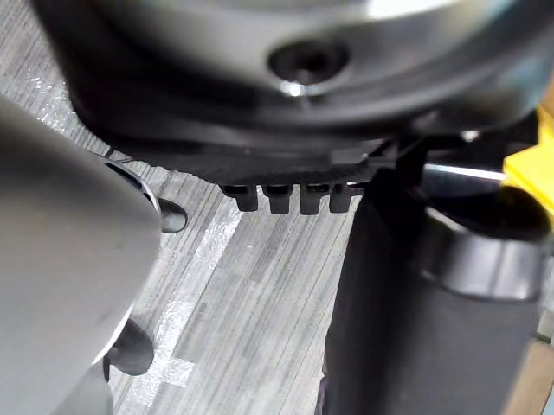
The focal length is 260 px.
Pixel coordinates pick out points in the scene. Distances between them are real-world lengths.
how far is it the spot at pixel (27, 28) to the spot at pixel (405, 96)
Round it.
Estimated: 30 inches.
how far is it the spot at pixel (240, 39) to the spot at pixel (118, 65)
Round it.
Estimated: 1 inch.
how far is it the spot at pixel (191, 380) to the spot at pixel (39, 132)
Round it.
Estimated: 29 inches.
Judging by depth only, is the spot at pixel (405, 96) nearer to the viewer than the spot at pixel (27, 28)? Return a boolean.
True
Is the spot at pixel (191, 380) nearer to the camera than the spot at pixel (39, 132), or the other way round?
The spot at pixel (39, 132), I think.
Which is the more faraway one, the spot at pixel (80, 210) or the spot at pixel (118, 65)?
The farther one is the spot at pixel (80, 210).
